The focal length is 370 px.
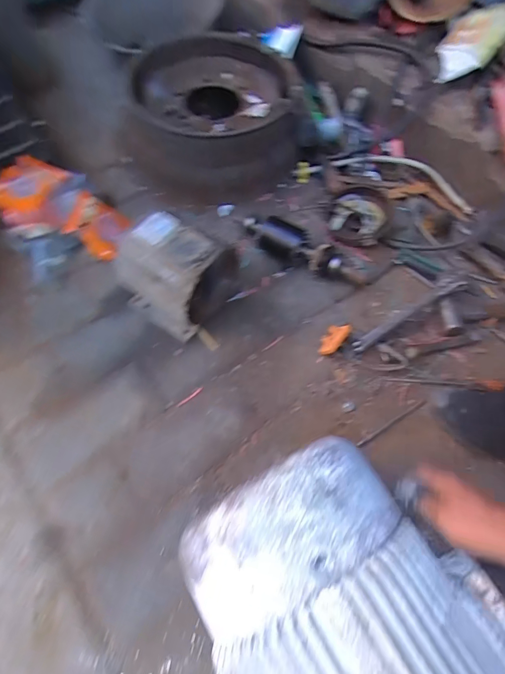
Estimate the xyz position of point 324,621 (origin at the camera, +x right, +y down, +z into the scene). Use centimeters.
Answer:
(6.2, 24.5, 31.6)

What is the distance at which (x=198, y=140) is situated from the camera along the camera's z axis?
77.1 cm

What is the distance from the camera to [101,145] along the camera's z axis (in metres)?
1.08

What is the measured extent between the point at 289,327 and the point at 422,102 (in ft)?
2.06

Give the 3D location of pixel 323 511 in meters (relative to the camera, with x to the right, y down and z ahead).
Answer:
(0.069, 0.168, 0.353)

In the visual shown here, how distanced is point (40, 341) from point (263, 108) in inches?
28.48

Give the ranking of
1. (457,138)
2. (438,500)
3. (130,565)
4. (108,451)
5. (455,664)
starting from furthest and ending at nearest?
(457,138) > (108,451) > (130,565) > (438,500) > (455,664)

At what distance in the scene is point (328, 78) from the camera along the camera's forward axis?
3.315 feet

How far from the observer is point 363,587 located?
0.33 metres

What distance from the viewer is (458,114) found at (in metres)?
0.81

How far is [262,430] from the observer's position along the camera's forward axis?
2.122ft

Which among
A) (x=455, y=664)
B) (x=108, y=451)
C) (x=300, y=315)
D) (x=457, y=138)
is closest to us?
(x=455, y=664)

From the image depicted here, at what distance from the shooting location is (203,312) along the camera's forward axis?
72.3cm

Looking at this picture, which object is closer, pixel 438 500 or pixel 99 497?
pixel 438 500

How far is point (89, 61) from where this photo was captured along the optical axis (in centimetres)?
104.1

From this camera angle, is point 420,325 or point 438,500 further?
point 420,325

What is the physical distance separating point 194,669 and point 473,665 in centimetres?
36.7

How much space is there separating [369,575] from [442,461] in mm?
369

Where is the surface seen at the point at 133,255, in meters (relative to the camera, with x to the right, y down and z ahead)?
(-0.202, -0.138, 0.621)

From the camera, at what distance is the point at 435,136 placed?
0.86 metres

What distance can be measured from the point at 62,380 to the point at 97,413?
10.4cm

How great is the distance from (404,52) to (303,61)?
29.9 centimetres

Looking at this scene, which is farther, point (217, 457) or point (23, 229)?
point (23, 229)
